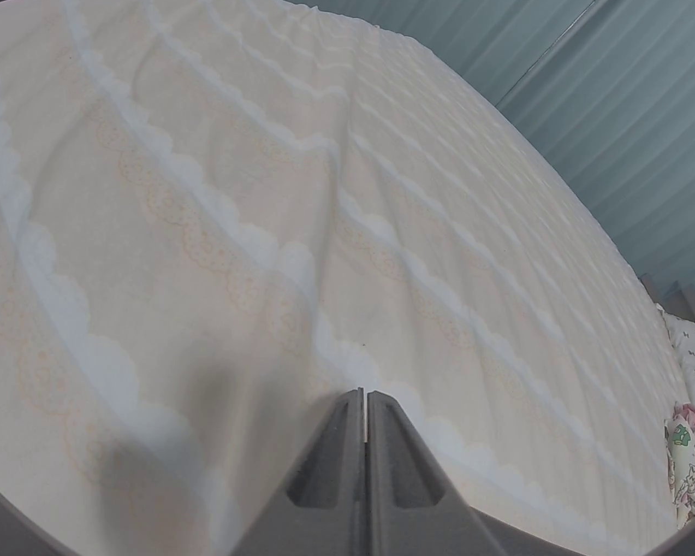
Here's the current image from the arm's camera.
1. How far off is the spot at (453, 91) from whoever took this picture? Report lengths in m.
0.586
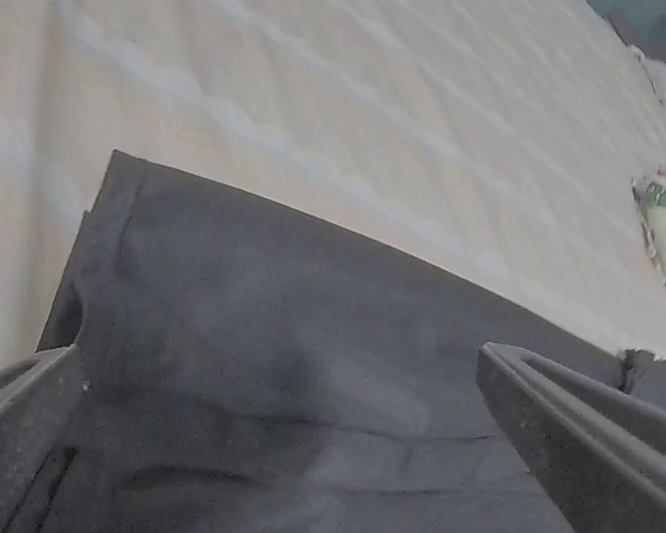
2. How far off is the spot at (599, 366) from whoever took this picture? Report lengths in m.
0.338
